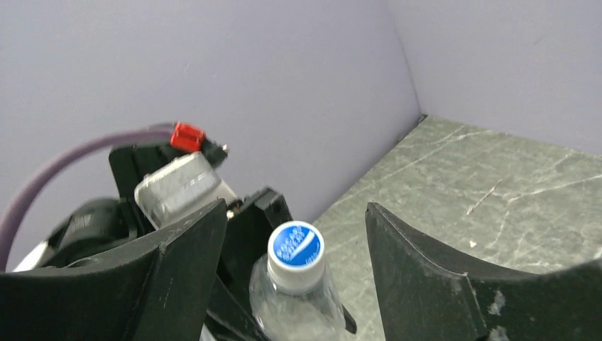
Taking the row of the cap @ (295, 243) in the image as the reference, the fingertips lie above it.
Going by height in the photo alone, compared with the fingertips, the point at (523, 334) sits lower.
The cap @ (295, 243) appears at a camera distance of 157 mm.
